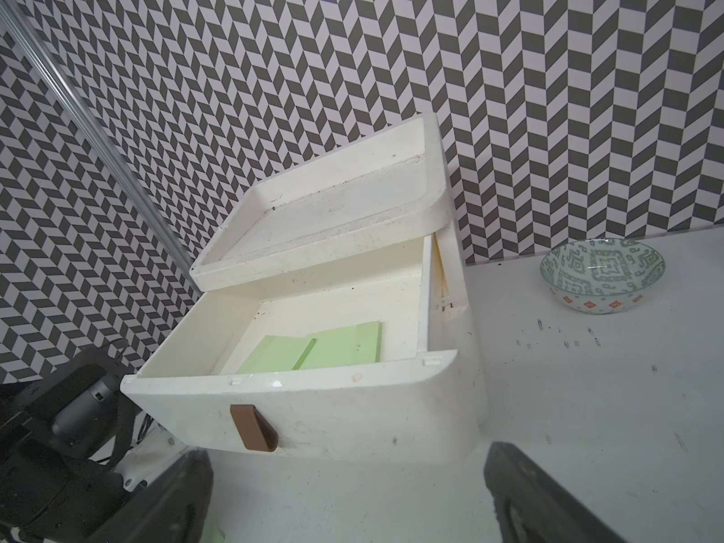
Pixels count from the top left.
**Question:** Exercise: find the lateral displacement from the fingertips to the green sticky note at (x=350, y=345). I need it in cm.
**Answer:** right 1.8cm

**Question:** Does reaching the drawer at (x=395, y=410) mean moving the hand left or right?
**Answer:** right

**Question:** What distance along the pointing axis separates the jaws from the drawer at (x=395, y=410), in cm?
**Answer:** about 5.3cm

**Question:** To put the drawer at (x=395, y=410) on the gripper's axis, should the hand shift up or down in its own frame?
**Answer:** down

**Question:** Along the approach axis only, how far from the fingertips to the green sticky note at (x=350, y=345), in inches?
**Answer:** about 6.0in

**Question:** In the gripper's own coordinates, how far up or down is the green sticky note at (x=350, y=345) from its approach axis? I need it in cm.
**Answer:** down 7.8cm

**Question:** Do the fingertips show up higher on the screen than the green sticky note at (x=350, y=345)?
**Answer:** no

